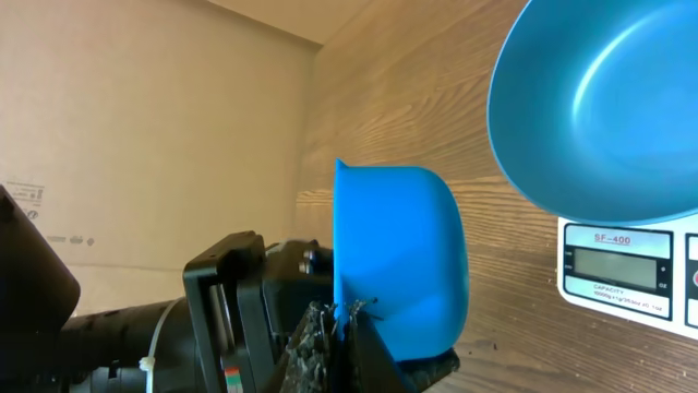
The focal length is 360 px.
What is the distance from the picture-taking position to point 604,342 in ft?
0.85

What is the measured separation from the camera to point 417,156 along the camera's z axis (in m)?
0.49

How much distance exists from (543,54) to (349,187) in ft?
0.68

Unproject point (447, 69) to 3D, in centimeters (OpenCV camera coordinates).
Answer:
(13.2, -16.3, 45.9)

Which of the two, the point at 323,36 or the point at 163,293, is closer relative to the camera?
the point at 163,293

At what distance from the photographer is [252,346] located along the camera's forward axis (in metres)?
0.13

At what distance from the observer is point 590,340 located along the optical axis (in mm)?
268

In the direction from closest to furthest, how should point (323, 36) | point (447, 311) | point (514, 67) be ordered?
1. point (447, 311)
2. point (514, 67)
3. point (323, 36)

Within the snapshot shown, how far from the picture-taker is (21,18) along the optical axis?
62.7cm

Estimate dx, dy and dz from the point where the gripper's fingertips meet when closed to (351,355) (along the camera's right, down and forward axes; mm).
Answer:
(1, -4, -27)

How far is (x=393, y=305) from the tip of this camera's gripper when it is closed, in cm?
2.3

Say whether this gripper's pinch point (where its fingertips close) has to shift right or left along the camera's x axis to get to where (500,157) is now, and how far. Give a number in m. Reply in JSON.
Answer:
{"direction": "right", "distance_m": 0.106}

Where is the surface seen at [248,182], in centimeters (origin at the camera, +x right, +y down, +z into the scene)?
(-23.1, -2.9, 83.6)

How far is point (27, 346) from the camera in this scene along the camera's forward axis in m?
0.13

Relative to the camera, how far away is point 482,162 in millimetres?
387

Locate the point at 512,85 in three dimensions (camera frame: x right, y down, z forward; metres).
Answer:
(0.121, -0.079, 0.256)

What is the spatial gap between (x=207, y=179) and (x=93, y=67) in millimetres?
299

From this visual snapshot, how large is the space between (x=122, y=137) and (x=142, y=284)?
30.1 centimetres

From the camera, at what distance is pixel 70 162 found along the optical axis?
65.7 cm

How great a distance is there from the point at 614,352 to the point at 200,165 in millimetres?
756

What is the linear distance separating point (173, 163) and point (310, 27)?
16.88 inches

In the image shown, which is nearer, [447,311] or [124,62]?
[447,311]

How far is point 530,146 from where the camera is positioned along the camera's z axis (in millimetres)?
251

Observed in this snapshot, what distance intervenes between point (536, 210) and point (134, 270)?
2.403 feet

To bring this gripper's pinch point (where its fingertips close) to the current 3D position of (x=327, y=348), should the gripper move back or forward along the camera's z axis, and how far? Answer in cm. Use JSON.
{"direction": "back", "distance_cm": 2.7}

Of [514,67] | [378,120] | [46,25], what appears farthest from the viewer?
[46,25]

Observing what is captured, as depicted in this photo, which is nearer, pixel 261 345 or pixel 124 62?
pixel 261 345
